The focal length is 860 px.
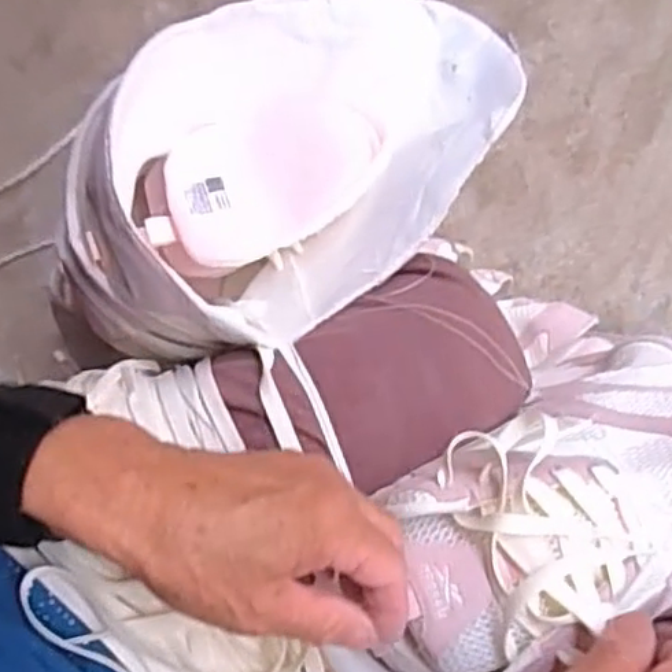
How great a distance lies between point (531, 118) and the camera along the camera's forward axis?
0.903 metres

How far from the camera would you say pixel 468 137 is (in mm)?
445

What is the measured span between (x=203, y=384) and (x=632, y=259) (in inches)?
22.40

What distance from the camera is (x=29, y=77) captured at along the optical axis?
39.02 inches

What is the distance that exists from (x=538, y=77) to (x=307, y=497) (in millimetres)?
731

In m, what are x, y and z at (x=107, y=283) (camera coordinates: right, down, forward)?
(-0.116, -0.025, 0.462)

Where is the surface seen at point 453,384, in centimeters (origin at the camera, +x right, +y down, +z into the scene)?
(5.7, 2.4, 40.6)

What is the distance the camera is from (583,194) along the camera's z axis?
0.877 metres

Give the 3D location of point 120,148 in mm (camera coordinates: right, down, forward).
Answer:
(-112, -97, 483)

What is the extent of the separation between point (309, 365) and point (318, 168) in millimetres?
121

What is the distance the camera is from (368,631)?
1.086 ft

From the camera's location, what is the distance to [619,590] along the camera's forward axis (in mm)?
359

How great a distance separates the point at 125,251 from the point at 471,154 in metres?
0.176

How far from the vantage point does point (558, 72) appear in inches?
36.53

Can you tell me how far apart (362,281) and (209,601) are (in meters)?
0.191

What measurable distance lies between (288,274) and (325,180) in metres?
0.057

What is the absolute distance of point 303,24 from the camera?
48.4cm

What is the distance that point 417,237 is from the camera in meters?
0.438
